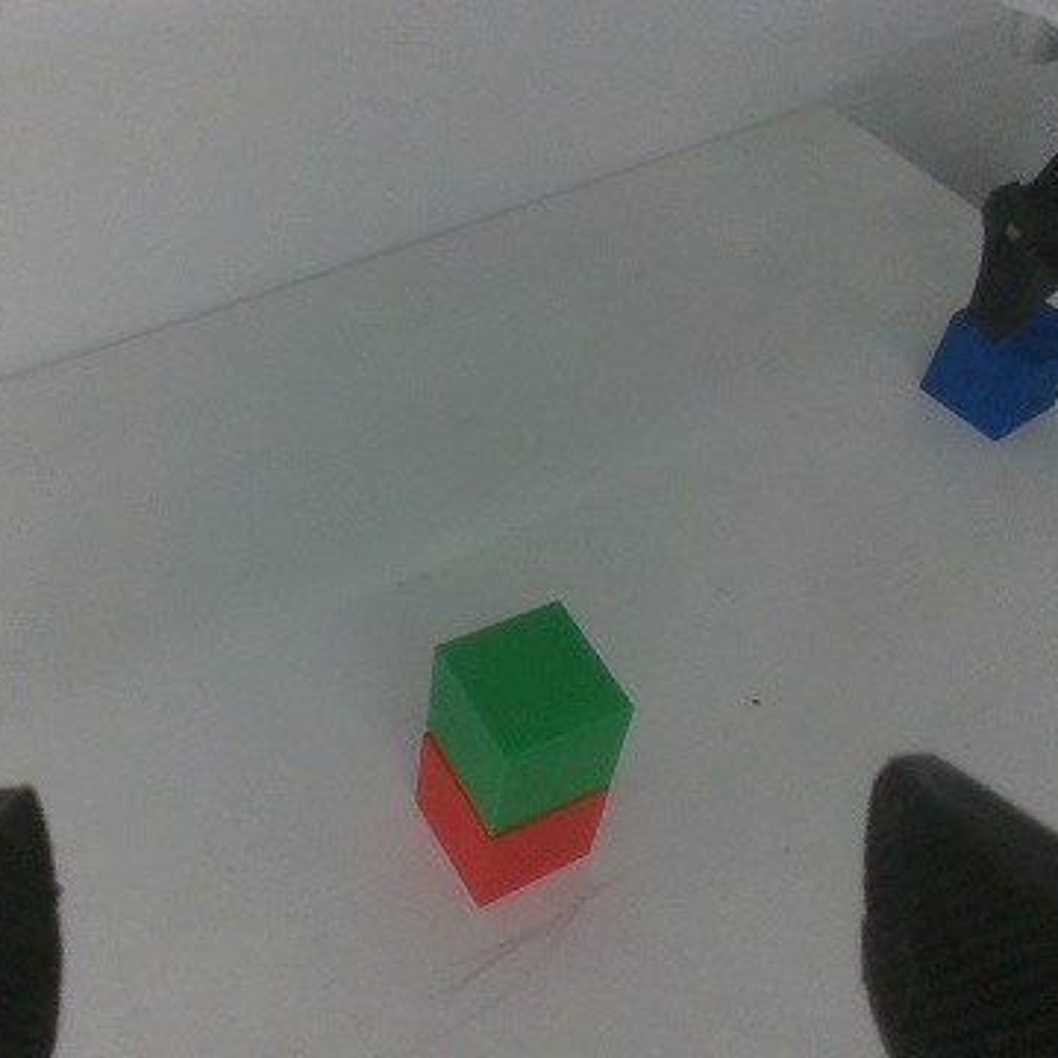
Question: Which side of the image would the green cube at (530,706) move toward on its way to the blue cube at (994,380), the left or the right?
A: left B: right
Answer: B: right

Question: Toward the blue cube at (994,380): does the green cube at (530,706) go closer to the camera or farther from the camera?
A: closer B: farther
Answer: B: farther

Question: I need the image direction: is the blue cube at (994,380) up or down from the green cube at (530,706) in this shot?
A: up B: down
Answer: A: up

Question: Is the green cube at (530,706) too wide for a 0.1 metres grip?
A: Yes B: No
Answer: B: No

